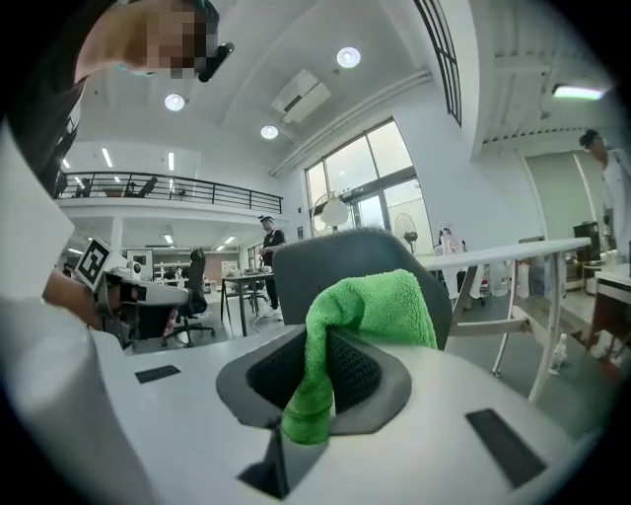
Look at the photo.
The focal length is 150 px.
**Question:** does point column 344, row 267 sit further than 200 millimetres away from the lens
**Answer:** yes

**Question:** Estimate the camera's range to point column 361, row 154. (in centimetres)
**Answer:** 387.2 centimetres

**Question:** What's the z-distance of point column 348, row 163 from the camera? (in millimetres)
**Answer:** 4192 millimetres

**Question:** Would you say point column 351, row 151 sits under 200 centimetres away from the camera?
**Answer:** no

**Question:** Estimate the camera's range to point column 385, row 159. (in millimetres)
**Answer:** 3375 millimetres

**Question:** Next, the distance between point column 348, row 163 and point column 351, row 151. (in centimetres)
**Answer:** 42.0 centimetres

